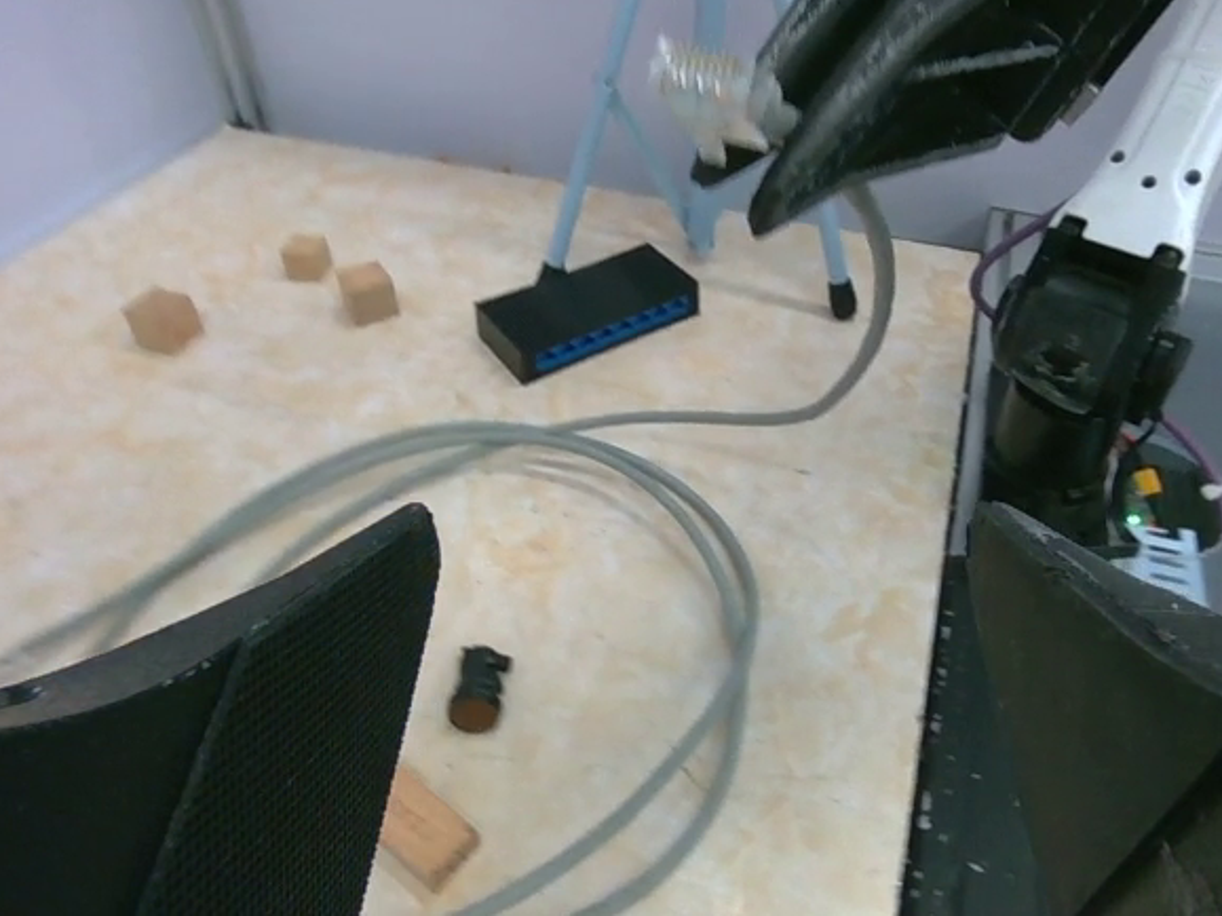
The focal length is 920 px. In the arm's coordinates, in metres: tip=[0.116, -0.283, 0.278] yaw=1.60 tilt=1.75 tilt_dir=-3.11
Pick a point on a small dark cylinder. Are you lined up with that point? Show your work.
Small dark cylinder: at (478, 684)
Spot straight below the gripper: below the picture
Error right in the picture ≈ -0.100 m
Error up in the picture ≈ 0.133 m
Picture right, in the arm's axes = (cos(yaw), sin(yaw)) = (cos(1.60), sin(1.60)) = (-0.029, 1.000)
Picture up, in the arm's axes = (-sin(yaw), cos(yaw)) = (-1.000, -0.029)
Move = error right · picture right + error up · picture up = -0.100 · (-0.029, 1.000) + 0.133 · (-1.000, -0.029) = (-0.130, -0.104) m
New position = tip + move = (0.116, -0.283) + (-0.130, -0.104) = (-0.014, -0.387) m
Distance to move = √((-0.130)² + (-0.104)²) = 0.166 m
Lined up (within 0.02 m)? 0.166 ≥ 0.02, so no
